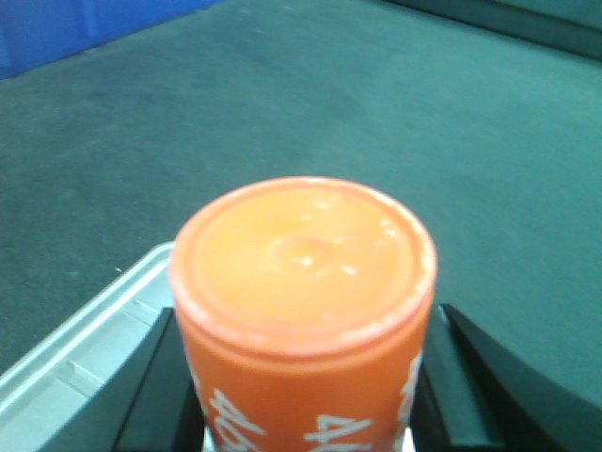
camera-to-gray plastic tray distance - 20.7 cm
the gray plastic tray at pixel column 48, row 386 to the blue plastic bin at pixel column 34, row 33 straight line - 34.0 cm
